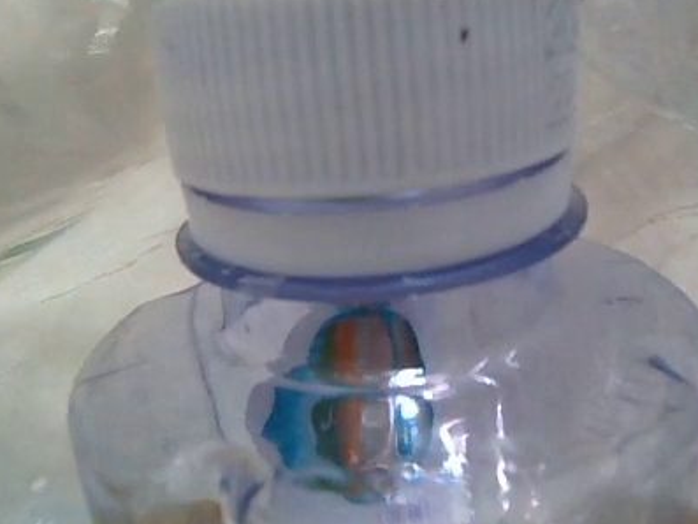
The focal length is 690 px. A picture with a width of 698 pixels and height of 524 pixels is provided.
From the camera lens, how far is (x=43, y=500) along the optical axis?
0.566 feet

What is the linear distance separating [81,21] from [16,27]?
0.53 inches

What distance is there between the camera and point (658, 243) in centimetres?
12.3

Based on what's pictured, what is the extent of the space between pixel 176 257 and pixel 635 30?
3.78 inches

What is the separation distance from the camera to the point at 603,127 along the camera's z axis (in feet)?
0.390

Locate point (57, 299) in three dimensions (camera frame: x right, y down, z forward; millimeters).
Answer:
(-63, 8, 153)

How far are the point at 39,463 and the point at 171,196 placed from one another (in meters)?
0.078

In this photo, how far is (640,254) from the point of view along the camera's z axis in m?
0.124

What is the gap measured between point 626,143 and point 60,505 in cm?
15.3

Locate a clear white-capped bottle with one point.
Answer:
(370,466)

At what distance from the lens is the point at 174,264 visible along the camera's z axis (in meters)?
0.144

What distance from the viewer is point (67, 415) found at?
0.536 ft

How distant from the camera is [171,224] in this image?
0.465ft

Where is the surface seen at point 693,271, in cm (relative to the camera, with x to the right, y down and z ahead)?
(6.4, 0.2, 12.4)

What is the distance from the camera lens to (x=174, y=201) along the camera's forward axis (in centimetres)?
14.0
